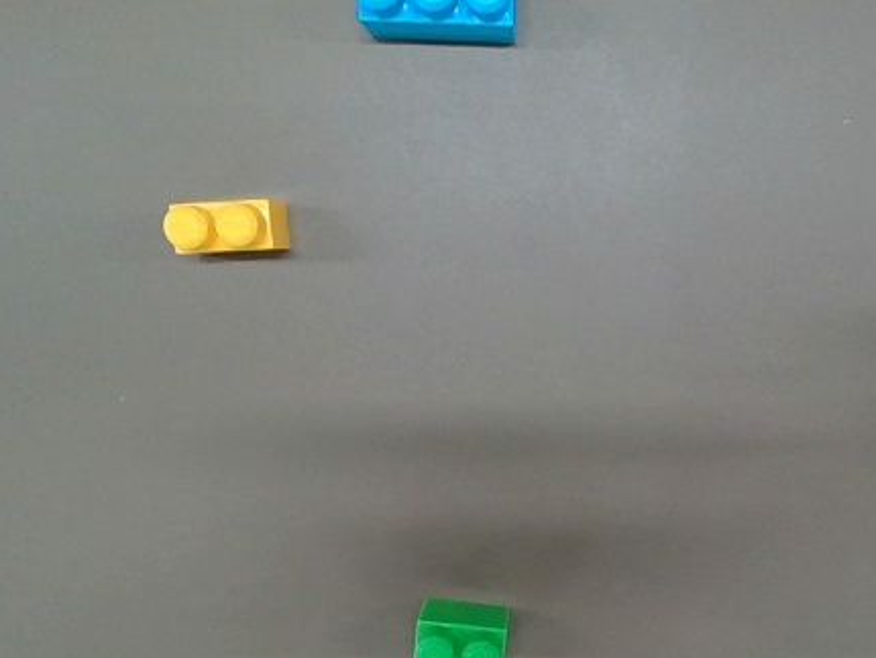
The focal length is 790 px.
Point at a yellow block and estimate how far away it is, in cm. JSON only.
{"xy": [221, 225], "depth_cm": 48.4}
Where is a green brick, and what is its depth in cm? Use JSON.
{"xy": [465, 632], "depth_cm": 55.4}
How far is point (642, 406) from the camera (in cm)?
56.0
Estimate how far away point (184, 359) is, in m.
0.546
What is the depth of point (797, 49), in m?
0.519
